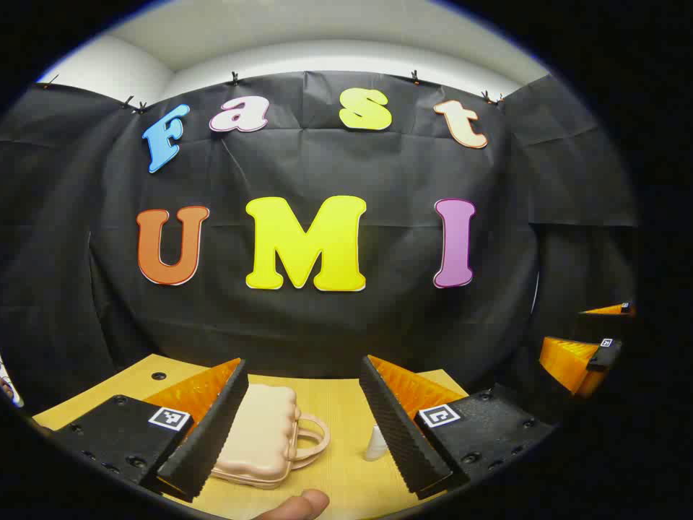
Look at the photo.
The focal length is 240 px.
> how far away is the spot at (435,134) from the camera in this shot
The spot at (435,134) is at a depth of 0.665 m.
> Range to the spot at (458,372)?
The spot at (458,372) sits 0.683 m from the camera.
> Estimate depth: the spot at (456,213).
Looking through the camera, the spot at (456,213) is about 0.643 m away.
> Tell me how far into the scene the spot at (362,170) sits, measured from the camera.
From where the picture was taken, the spot at (362,170) is about 0.630 m away.
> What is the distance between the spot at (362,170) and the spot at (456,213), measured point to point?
The straight-line distance between the spot at (362,170) and the spot at (456,213) is 0.321 m.
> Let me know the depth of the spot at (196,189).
The distance between the lens and the spot at (196,189) is 0.590 m.
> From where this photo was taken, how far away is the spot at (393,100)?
From the viewpoint of this photo, the spot at (393,100) is 0.653 m away.
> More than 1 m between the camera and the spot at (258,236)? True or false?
false
